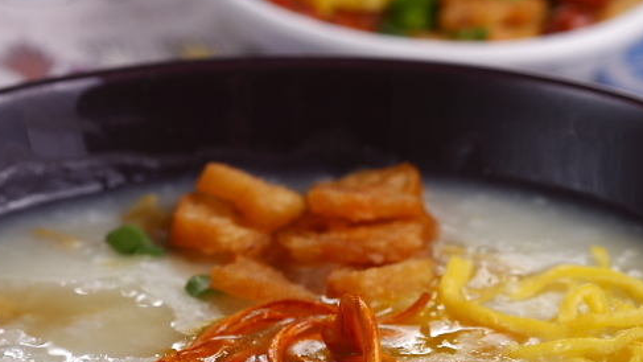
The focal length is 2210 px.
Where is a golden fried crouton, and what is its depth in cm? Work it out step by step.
Pixel: (355, 239)
Edge pixels: (279, 243), (436, 235)
Apparent span = sqrt((436 - 279)^2 + (243 - 235)^2) = 157 px
Physical span ≈ 2.4 cm
Depth = focal length * physical span / apparent span = 2210 * 2.4 / 157 = 33.8 cm
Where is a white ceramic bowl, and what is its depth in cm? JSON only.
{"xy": [539, 53], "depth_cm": 46.7}
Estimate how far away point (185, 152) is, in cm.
36.0
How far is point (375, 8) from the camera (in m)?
0.514
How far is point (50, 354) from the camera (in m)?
0.315
